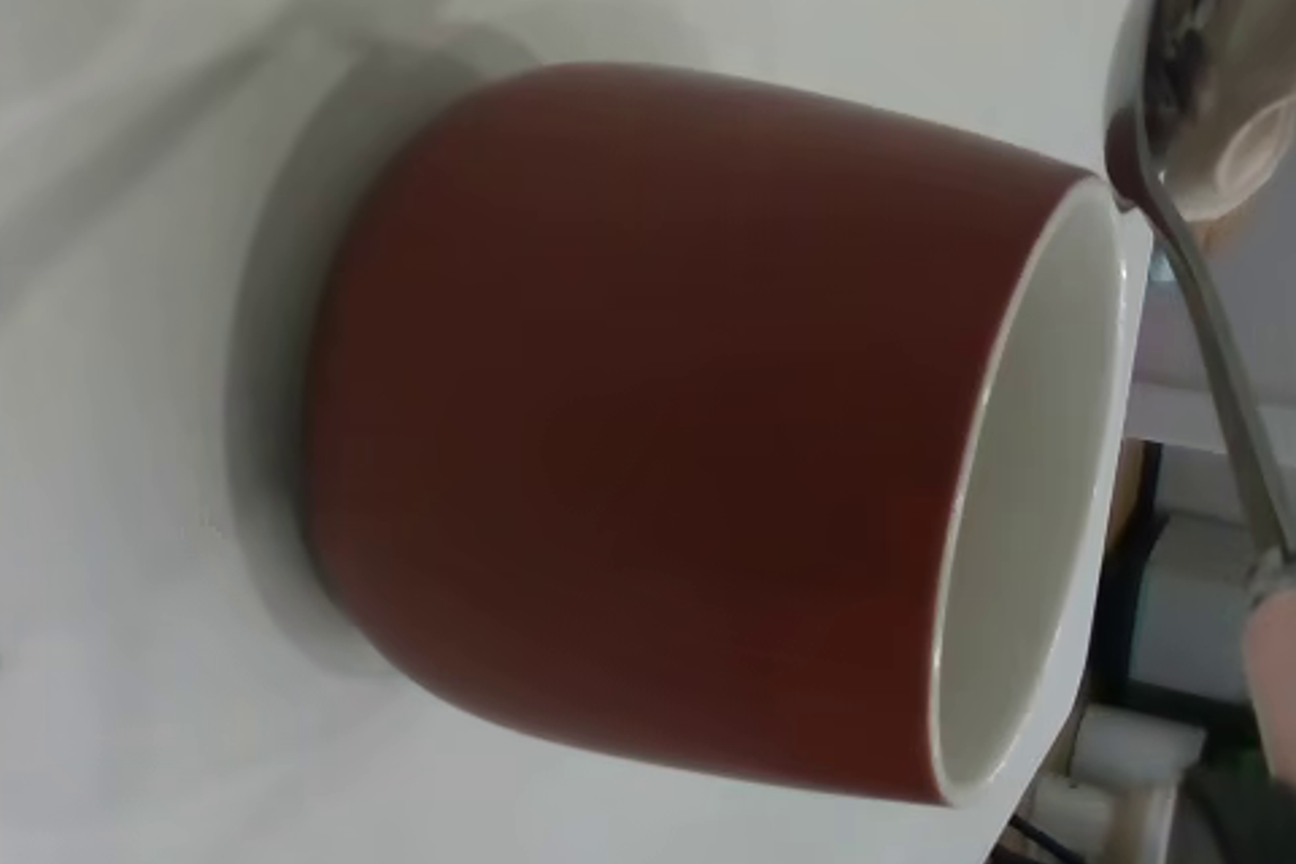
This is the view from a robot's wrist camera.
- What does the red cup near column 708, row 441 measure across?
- 11.7cm
